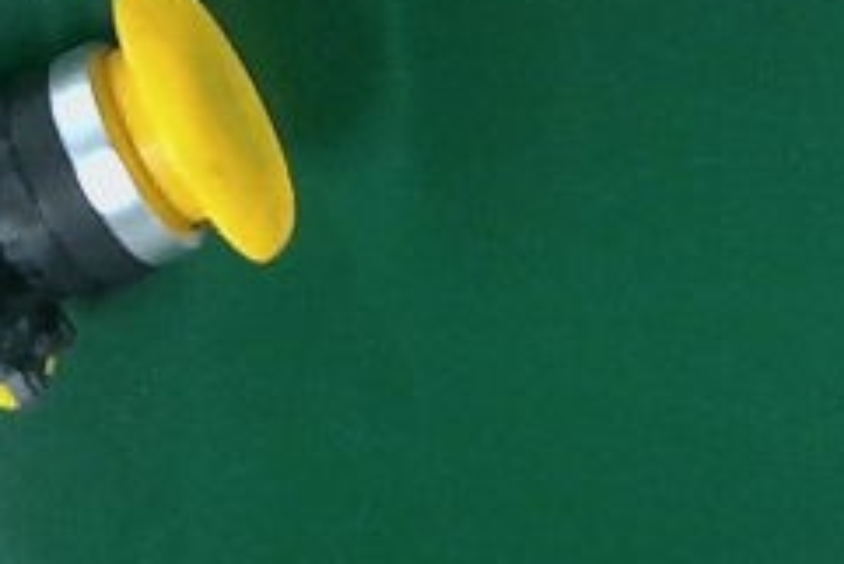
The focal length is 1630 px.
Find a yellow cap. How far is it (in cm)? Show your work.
Pixel: (183, 110)
Opposite edges: (125, 153), (253, 89)
Size in the image = √((253 − 125)² + (153 − 89)²) = 143 px
Actual size ≈ 1.7 cm
Depth = focal length × actual size / size in the image = 1630 × 1.7 / 143 = 19.4 cm
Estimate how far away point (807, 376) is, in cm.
22.9
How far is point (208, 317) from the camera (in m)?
0.224
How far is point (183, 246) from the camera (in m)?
0.201
